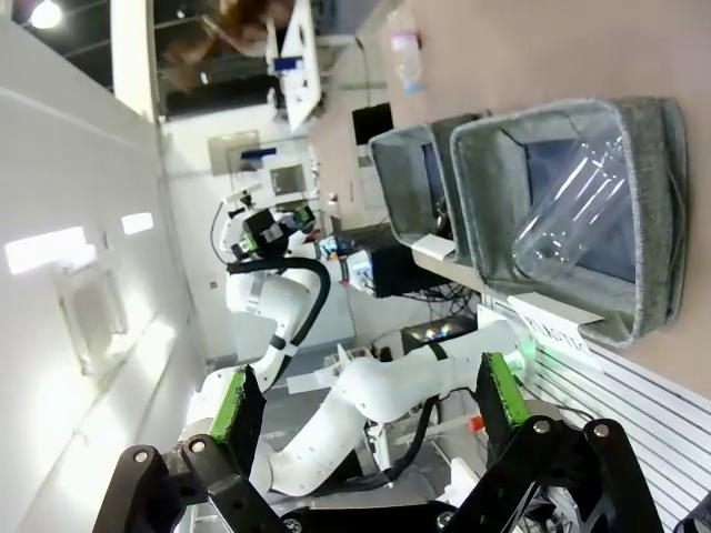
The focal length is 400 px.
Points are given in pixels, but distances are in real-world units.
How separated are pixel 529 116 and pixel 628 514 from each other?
1.213ft

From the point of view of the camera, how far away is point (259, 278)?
74.5 centimetres

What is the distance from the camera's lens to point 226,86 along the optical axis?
4.78 meters

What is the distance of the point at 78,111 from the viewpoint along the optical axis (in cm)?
260.3

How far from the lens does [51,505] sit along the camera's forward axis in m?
1.34

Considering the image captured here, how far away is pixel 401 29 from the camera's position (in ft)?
2.34

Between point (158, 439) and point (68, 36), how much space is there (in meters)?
4.59

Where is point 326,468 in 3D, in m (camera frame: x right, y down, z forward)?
(-0.072, 0.400, 0.766)

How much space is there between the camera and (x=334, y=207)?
91.84 inches

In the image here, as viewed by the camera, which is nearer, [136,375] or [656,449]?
[656,449]

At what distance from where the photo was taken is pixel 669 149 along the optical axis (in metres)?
0.27

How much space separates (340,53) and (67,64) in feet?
7.66

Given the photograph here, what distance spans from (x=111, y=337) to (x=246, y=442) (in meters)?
3.23

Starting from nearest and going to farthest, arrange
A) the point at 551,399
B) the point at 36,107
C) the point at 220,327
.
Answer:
1. the point at 551,399
2. the point at 36,107
3. the point at 220,327

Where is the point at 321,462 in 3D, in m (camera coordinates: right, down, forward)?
(-0.080, 0.385, 0.762)

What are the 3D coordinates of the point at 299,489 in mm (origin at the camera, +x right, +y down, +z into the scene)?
(-128, 448, 754)

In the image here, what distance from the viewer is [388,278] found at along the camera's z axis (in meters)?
1.76

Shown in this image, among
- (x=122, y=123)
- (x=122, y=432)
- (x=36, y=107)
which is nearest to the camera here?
(x=36, y=107)

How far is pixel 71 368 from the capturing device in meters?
2.01

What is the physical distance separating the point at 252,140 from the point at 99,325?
11.121ft

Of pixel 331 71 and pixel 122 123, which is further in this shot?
pixel 122 123

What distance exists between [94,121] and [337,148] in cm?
256.6

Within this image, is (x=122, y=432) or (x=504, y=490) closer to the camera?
(x=504, y=490)
